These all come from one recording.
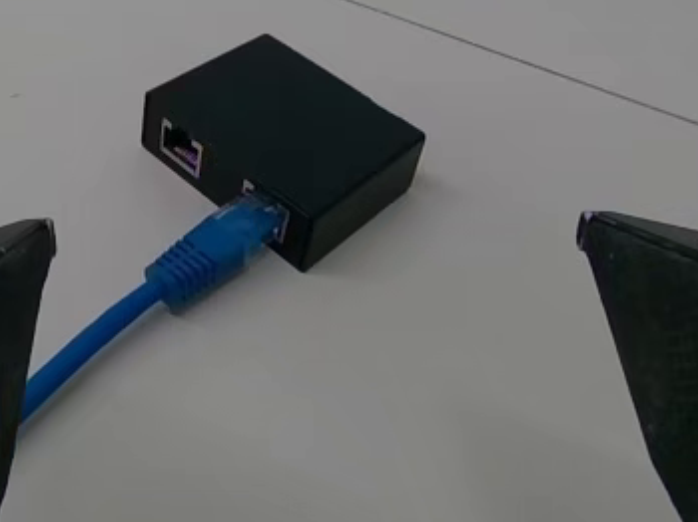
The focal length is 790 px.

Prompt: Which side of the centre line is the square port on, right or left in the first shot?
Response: Left

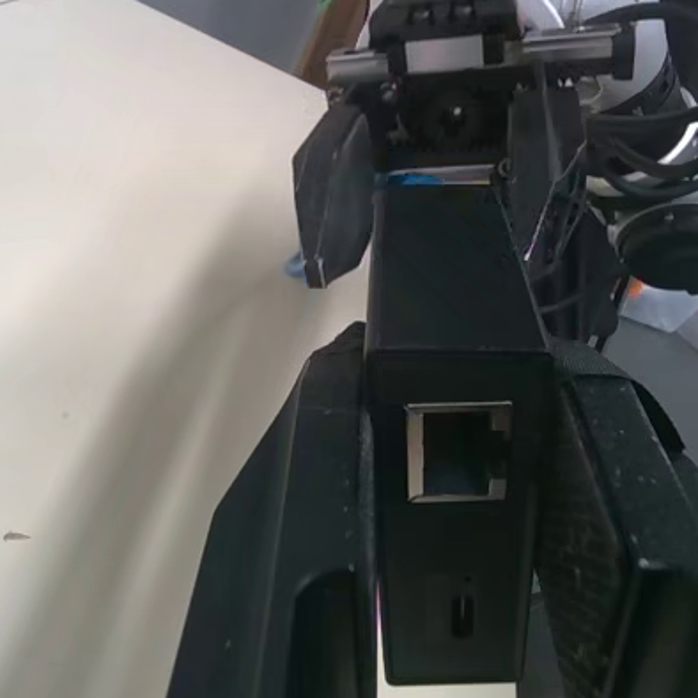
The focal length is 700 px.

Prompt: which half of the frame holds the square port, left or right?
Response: Right

